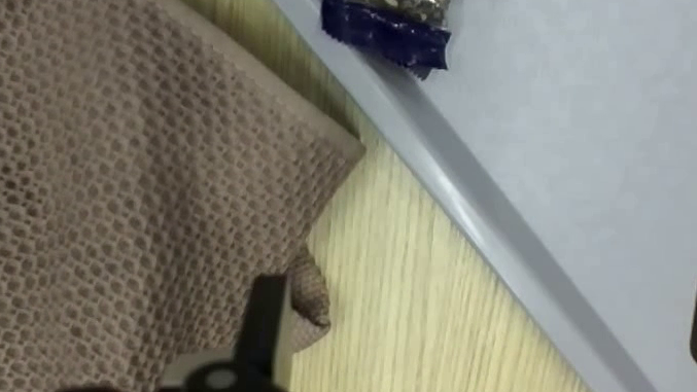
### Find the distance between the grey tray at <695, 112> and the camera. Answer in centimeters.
About 27.6 centimeters.

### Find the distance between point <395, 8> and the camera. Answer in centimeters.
About 24.7 centimeters.

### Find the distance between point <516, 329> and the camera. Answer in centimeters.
About 30.2 centimeters.

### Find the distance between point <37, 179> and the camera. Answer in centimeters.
About 24.4 centimeters.

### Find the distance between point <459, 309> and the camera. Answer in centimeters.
About 29.8 centimeters.

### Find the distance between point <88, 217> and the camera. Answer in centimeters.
About 23.3 centimeters.

